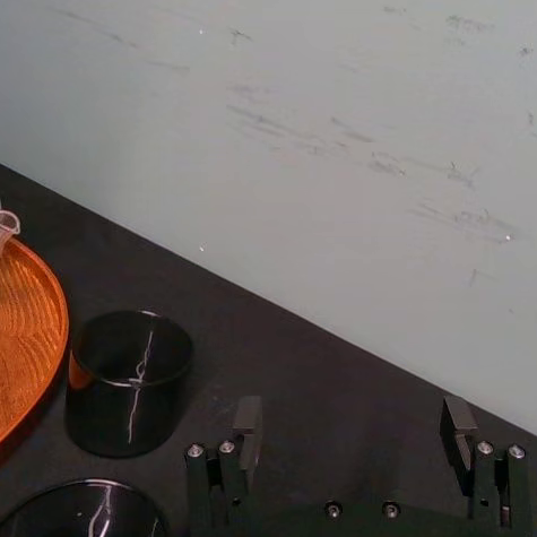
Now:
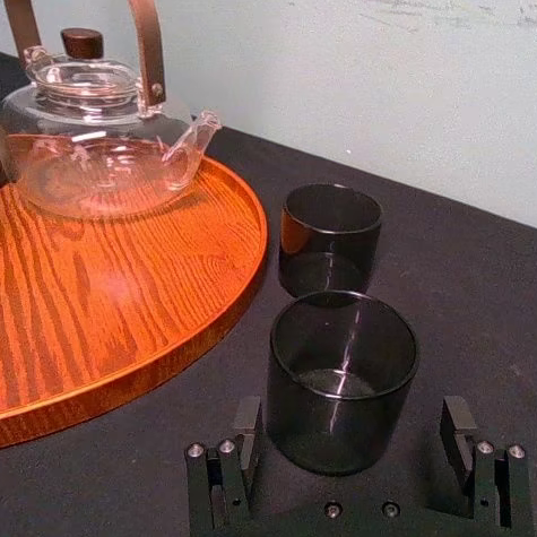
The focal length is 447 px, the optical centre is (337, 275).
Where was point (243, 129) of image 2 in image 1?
[89, 206]
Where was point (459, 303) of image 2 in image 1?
[277, 452]
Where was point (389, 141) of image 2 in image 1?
[243, 247]
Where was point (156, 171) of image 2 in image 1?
out of view
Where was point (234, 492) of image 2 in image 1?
on the gripper
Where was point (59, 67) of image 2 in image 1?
out of view
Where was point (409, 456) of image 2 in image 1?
out of view
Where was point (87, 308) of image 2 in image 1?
out of view
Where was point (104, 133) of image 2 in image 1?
out of view
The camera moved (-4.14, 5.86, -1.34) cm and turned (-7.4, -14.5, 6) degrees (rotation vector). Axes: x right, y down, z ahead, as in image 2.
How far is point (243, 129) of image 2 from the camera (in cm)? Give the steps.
In image 1: (89, 206)
Lens distortion: small
Corrected for the turn = (89, 206) rotated by (7.4, 14.5, -6) degrees = (209, 174)
Shift in y = 174 - 129 = 45 px
Pixels from centre = 174 - 275 = -101 px
Depth = (focal length * move down - pixels from centre * move ahead) / shift = (447 * 5.86 - (-101) * (-1.34)) / 45 = (2619.42 - 135.34) / 45 = 2484.08 / 45 = 55.2 cm
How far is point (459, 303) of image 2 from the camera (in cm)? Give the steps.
In image 1: (277, 452)
Lens distortion: small
Corrected for the turn = (277, 452) rotated by (7.4, 14.5, -6) degrees = (406, 388)
Shift in y = 388 - 303 = 85 px
Pixels from centre = 388 - 275 = 113 px
Depth = (focal length * move down - pixels from centre * move ahead) / shift = (447 * 5.86 - 113 * (-1.34)) / 85 = (2619.42 - (-151.42)) / 85 = 2770.84 / 85 = 32.6 cm
